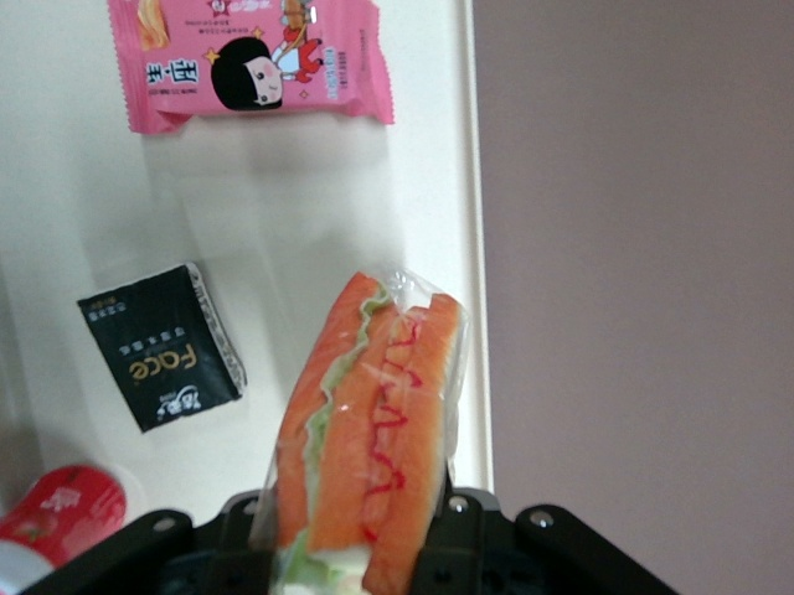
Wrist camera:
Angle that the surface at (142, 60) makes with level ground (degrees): 14°
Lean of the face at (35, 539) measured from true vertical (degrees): 7°
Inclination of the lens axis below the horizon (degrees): 79°
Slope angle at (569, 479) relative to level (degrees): 0°
